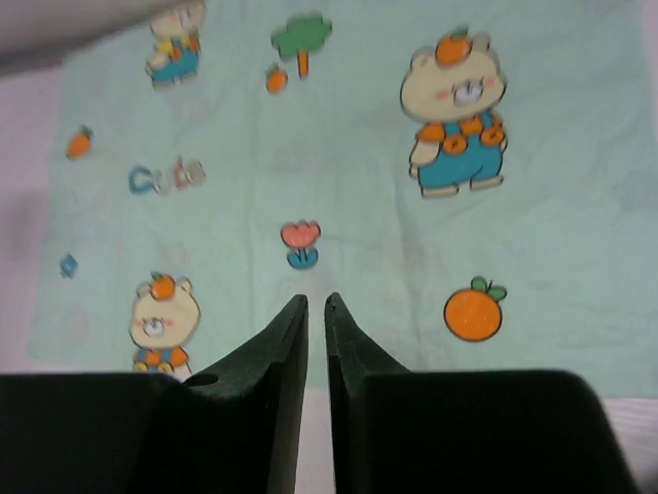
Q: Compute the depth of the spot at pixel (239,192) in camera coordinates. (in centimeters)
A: 33.1 cm
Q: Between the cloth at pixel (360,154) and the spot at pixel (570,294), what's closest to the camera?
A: the spot at pixel (570,294)
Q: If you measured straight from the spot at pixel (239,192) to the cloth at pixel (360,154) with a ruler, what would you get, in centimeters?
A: 10.6 cm
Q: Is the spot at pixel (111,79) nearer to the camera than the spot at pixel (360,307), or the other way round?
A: the spot at pixel (360,307)
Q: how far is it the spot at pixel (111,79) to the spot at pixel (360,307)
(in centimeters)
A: 35.8 cm
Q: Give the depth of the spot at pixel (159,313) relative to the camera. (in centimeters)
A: 34.6 cm
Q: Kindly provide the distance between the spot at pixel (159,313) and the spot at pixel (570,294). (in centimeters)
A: 30.7 cm
